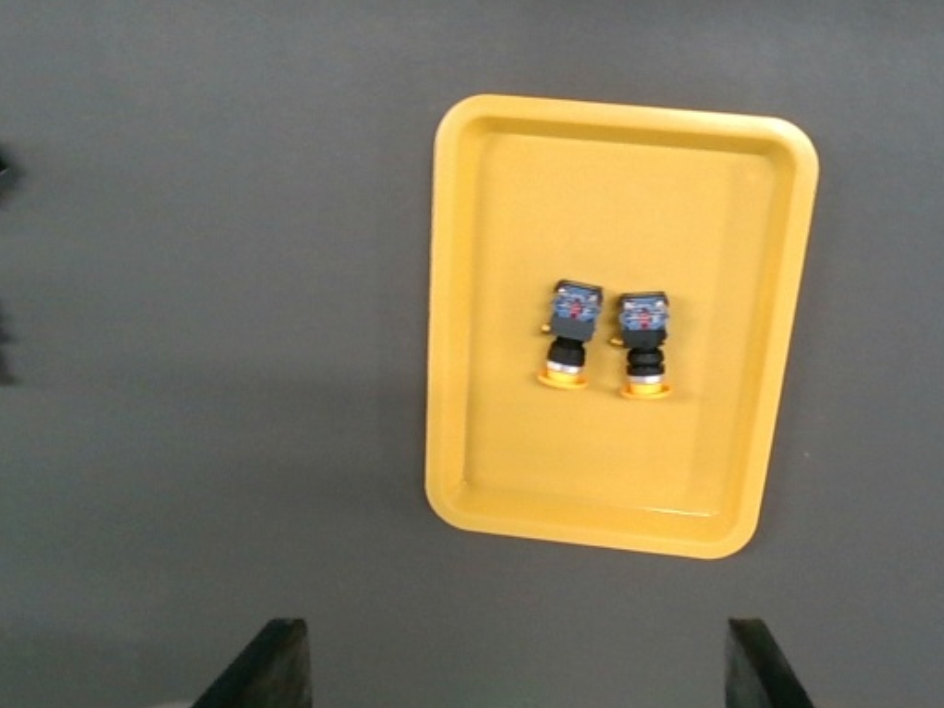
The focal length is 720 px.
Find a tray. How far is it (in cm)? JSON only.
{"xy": [491, 316], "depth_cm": 56.2}
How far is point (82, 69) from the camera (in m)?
0.55
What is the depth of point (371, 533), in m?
0.63
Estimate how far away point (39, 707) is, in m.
0.73
